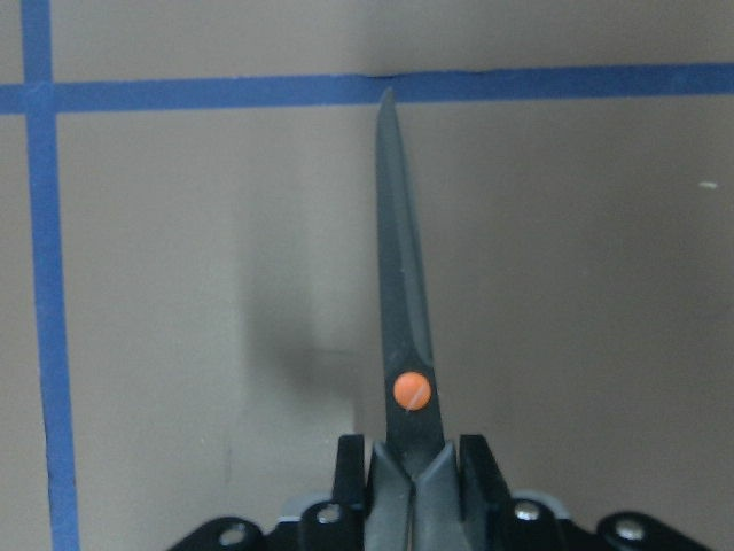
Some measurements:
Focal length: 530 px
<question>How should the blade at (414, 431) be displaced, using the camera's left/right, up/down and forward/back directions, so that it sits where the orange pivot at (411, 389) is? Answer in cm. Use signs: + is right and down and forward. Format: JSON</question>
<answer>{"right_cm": -0.1, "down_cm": -1.1, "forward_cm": 0.2}</answer>
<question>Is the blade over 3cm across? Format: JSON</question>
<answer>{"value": false}</answer>
